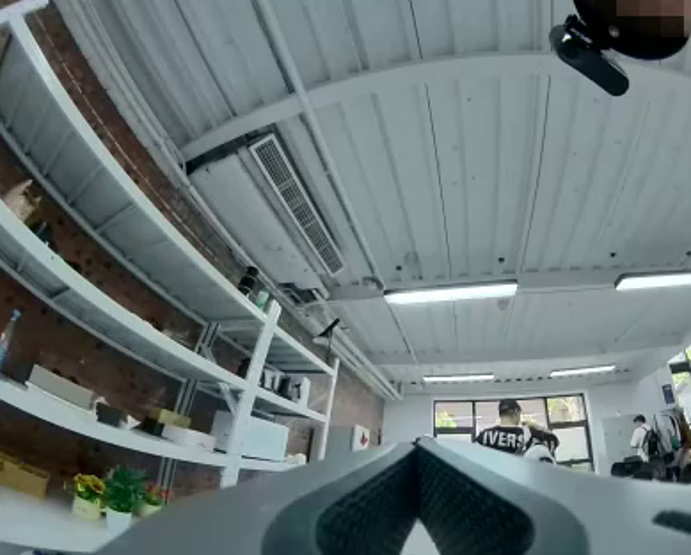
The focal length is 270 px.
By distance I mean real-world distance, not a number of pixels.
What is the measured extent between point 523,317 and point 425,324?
1362mm

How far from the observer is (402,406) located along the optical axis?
5.462 m

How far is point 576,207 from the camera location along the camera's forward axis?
1672 millimetres

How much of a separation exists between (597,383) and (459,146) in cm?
625.4

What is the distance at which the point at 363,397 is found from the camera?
4661 mm

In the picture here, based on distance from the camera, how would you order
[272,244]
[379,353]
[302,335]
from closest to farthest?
[272,244]
[302,335]
[379,353]

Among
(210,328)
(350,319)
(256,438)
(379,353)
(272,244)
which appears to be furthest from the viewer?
(379,353)

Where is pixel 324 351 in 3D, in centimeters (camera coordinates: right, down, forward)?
(-31.6, 101.1, 367.9)

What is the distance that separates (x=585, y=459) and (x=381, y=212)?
6.229 meters

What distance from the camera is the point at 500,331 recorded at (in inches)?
132.60

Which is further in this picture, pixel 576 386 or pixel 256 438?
pixel 576 386

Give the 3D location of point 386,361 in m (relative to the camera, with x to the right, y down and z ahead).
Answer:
(0.679, 1.479, 4.504)

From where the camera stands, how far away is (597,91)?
1.032 metres

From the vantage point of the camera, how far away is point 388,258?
268.4cm

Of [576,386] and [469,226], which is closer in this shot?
[469,226]

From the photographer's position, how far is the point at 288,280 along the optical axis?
2.643 meters

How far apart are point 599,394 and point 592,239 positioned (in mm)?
4808

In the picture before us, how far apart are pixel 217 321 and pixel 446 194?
6.468 ft

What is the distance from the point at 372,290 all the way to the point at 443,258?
0.863 metres

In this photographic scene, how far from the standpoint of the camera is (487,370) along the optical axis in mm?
4471

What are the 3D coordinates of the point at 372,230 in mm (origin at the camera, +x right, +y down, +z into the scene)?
(232, -428, 2428)

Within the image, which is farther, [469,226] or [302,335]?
[302,335]

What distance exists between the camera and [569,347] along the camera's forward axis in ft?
10.842
